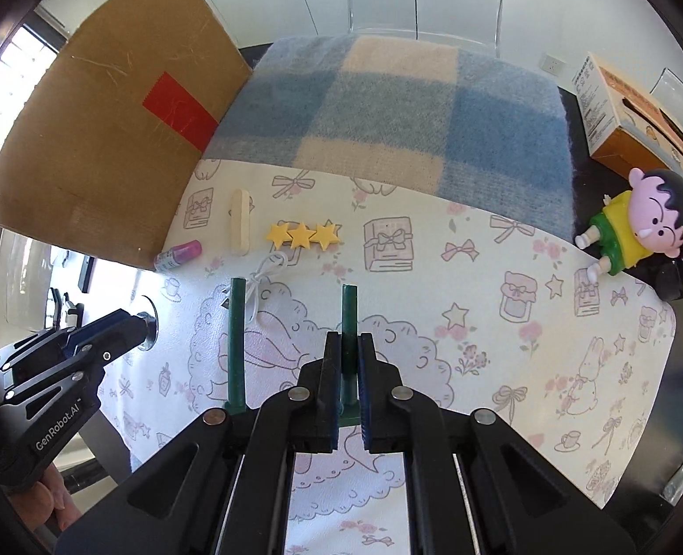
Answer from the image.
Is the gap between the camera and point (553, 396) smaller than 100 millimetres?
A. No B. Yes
A. No

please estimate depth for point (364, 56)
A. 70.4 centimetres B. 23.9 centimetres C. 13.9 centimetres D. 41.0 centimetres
B. 23.9 centimetres

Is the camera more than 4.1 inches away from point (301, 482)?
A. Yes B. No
A. Yes

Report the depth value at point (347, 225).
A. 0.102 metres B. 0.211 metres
B. 0.211 metres

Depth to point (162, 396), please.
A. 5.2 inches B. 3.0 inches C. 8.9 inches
C. 8.9 inches

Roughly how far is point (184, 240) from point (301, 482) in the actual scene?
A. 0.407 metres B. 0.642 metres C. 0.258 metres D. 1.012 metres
C. 0.258 metres

